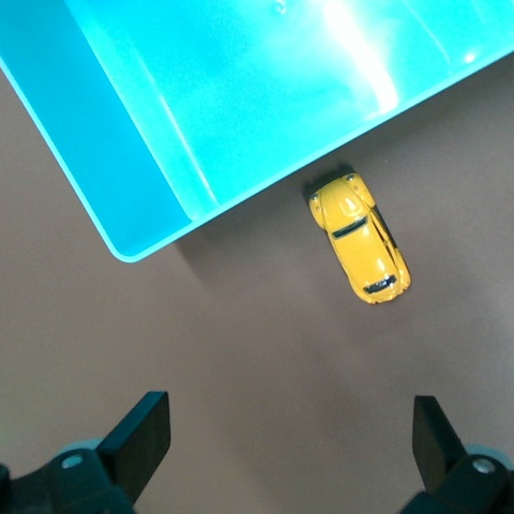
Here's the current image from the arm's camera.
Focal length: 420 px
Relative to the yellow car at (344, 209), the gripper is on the left.
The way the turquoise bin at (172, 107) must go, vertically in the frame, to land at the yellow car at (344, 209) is down.
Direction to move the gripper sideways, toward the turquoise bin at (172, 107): left.
